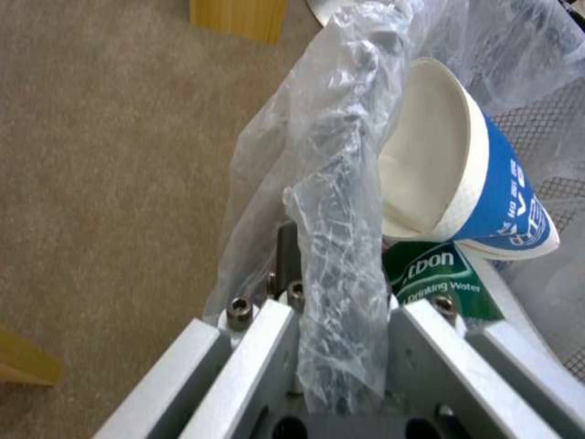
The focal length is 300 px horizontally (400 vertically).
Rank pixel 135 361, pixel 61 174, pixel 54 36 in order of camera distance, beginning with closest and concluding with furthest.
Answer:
pixel 135 361
pixel 61 174
pixel 54 36

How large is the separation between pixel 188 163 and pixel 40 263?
0.28 m

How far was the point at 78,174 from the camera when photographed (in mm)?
543

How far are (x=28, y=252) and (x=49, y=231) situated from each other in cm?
3.6

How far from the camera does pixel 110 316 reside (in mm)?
465

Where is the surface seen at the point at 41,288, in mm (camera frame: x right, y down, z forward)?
(-385, 78, 454)

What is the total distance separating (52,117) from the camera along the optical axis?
58.6 centimetres

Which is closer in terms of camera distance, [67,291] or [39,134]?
[67,291]

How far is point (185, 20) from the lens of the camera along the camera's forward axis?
77.8 centimetres

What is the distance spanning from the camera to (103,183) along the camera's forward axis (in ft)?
1.80

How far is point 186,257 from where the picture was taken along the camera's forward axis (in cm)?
53.5

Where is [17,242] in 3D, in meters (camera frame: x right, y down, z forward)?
(-0.436, 0.027, 0.472)

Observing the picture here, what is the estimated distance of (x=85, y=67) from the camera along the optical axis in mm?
654

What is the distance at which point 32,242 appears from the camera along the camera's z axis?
1.565ft

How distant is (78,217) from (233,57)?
0.47 m

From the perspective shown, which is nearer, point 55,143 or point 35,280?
point 35,280

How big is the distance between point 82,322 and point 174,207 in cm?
20.3
